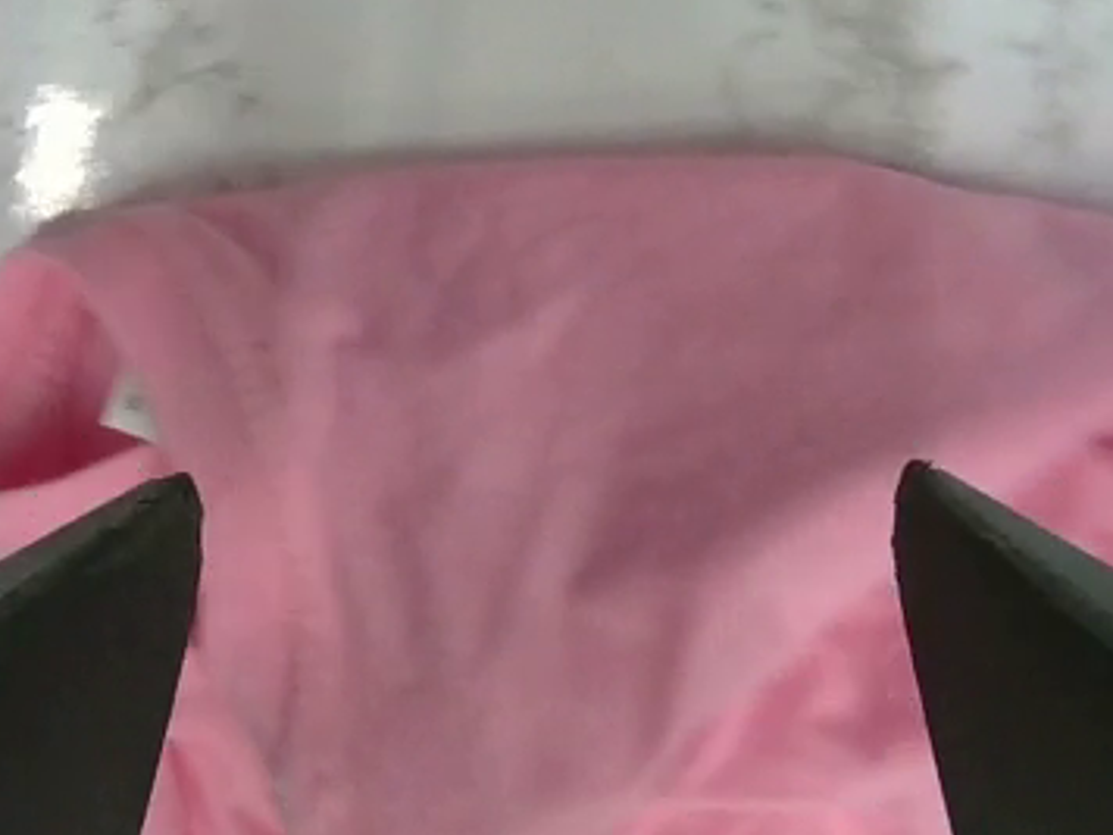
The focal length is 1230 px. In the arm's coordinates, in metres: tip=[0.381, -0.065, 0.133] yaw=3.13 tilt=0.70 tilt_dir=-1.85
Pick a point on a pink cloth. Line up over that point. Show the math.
Pink cloth: pixel (548, 439)
Going straight down, the gripper lands at: (442, 350)
Gap right in the picture ≈ 0.020 m
Gap up in the picture ≈ -0.019 m
Picture right, in the arm's axes = (cos(yaw), sin(yaw)) = (cos(3.13), sin(3.13)) = (-1.000, 0.012)
Picture up, in the arm's axes = (-sin(yaw), cos(yaw)) = (-0.012, -1.000)
Move = gap right × picture right + gap up × picture up = 0.020 × (-1.000, 0.012) + (-0.019) × (-0.012, -1.000) = (-0.020, 0.019) m
Goal = tip + move = (0.381, -0.065) + (-0.020, 0.019) = (0.361, -0.046) m
Length of the move = √((-0.020)² + 0.019²) = 0.028 m
Lined up to begin with (within 0.02 m)? 0.028 ≥ 0.02, so no
